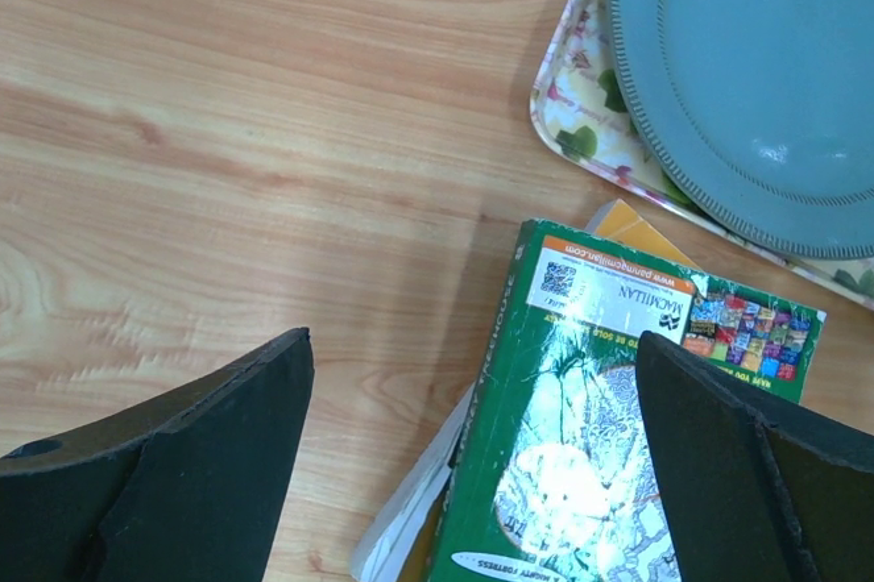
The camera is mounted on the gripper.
Which way to the green book from the tool tip, left or right?
A) left B) right
B)
